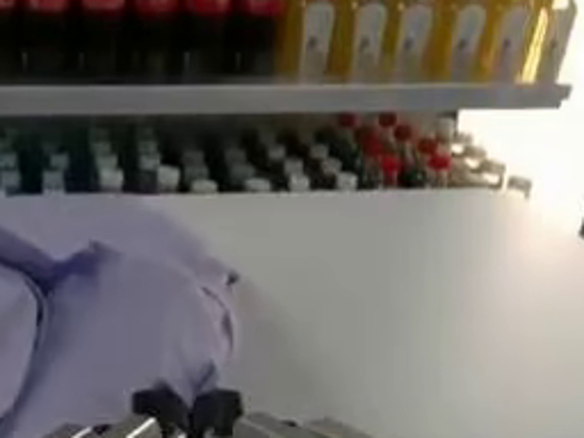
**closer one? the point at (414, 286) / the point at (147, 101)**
the point at (414, 286)

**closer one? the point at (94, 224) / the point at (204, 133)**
the point at (94, 224)

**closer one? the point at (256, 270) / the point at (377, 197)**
the point at (256, 270)

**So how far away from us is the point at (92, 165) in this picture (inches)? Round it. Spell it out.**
forty-three inches

